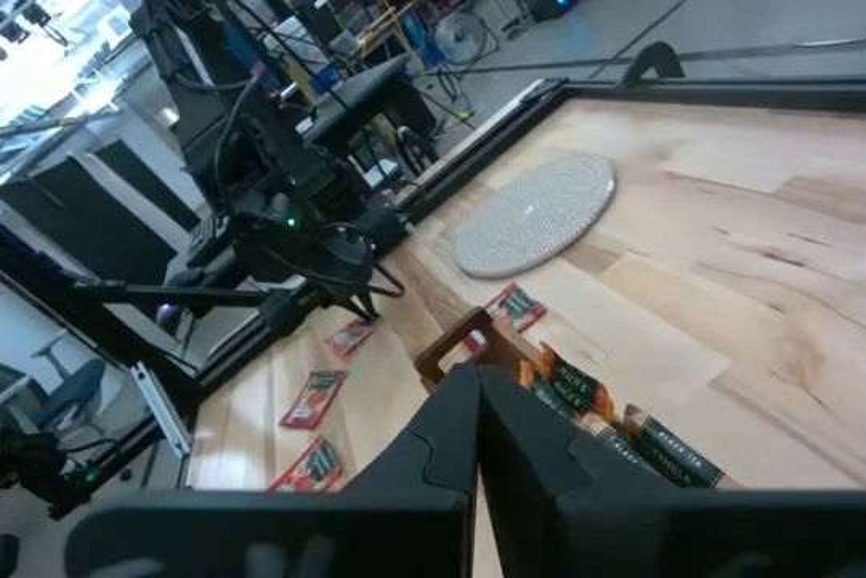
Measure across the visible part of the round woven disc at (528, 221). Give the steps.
True span ≈ 19.0 cm
Endpoints: (463, 269), (608, 163)
Apparent span = √((608 - 463)² + (269 - 163)²) = 180 px
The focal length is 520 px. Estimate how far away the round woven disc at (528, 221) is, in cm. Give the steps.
Distance = focal length × true span / apparent span = 520 × 19.0 / 180 = 54.9 cm
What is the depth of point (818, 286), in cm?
31.4
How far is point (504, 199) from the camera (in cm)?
63.7
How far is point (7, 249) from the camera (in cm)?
63.8
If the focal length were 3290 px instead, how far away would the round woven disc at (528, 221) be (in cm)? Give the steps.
Distance = focal length × true span / apparent span = 3290 × 19.0 / 180 = 347.3 cm
